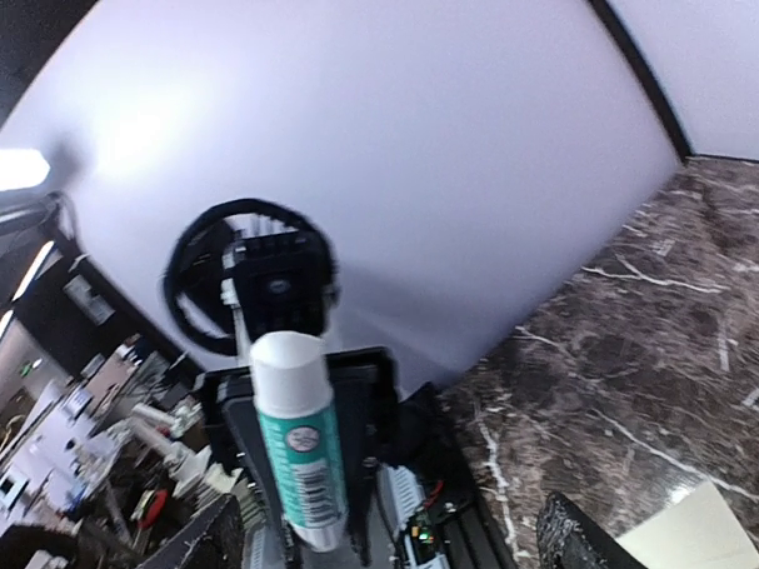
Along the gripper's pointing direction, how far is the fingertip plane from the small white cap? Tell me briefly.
About 36 mm.
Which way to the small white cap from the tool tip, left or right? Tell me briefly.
Left, no doubt.
